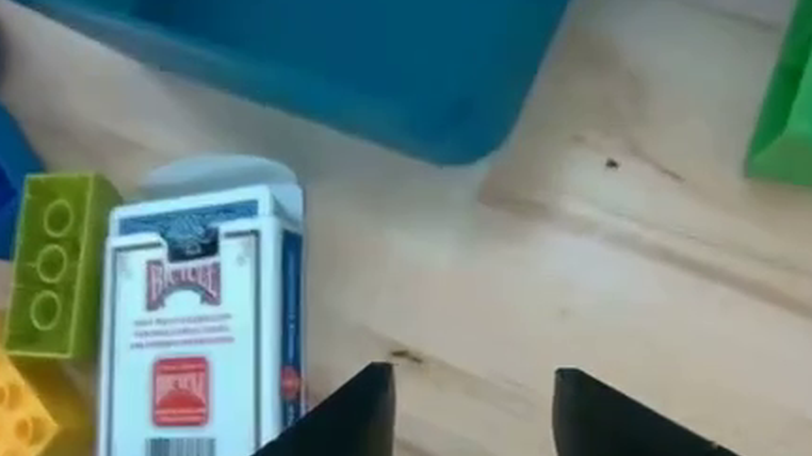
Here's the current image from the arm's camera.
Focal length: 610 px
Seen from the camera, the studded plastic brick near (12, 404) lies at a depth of twenty-one centimetres.
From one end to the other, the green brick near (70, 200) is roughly six centimetres.
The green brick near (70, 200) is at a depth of twenty-one centimetres.
